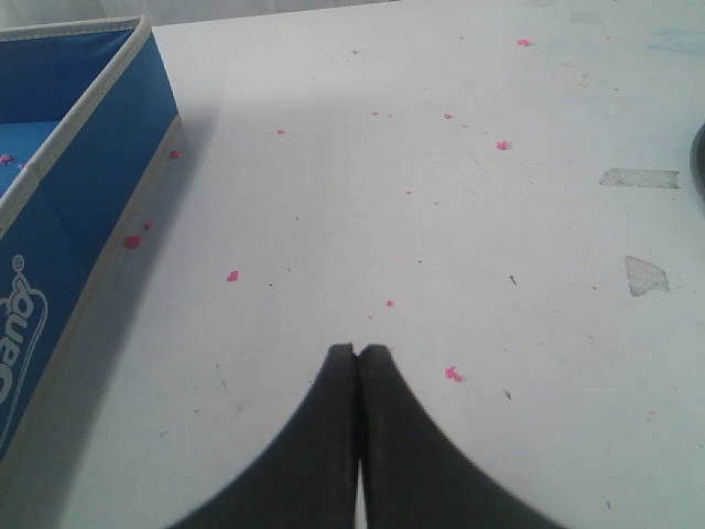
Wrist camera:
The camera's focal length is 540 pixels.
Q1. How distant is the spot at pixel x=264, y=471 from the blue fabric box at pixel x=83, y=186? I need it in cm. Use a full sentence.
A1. Measured point to point, the blue fabric box at pixel x=83, y=186 and the spot at pixel x=264, y=471 are 30.2 centimeters apart.

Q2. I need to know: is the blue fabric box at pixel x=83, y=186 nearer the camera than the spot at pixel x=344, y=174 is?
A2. Yes.

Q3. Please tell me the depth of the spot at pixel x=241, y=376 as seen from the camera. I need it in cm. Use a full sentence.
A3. Seen from the camera, the spot at pixel x=241, y=376 lies at a depth of 28.3 centimeters.

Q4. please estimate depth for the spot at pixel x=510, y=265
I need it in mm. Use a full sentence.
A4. The distance between the lens and the spot at pixel x=510, y=265 is 328 millimeters.

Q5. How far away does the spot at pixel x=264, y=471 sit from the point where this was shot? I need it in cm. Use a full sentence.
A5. The spot at pixel x=264, y=471 lies at roughly 7.2 centimeters from the camera.

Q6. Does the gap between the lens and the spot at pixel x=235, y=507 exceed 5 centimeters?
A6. Yes.

